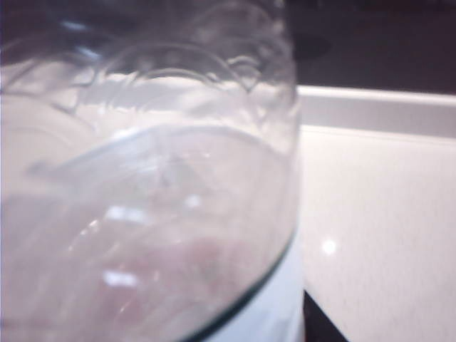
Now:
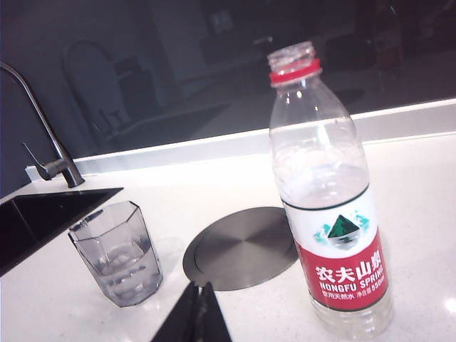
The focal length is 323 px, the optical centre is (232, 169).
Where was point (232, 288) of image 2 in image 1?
out of view
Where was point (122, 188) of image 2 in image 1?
out of view
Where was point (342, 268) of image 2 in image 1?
out of view
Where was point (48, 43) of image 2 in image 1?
out of view
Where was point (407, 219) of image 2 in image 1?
[428, 305]
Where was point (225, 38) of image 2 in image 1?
out of view
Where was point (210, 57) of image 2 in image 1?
out of view
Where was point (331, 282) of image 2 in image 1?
out of view
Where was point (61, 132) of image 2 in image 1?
out of view
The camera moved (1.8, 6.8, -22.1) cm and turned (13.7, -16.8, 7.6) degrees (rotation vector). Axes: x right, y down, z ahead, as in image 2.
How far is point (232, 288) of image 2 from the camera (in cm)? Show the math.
Match in image 1: out of view, so can't triangulate
Estimated depth ≈ 35.5 cm
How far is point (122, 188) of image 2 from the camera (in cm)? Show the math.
Match in image 1: out of view, so can't triangulate
Estimated depth ≈ 79.8 cm
